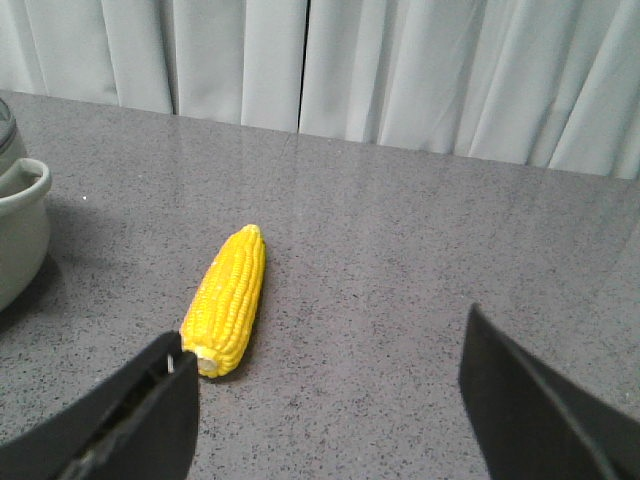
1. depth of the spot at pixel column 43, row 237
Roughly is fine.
~17in.
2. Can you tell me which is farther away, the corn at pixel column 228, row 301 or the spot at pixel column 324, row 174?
The spot at pixel column 324, row 174.
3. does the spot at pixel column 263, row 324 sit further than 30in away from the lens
Nope.
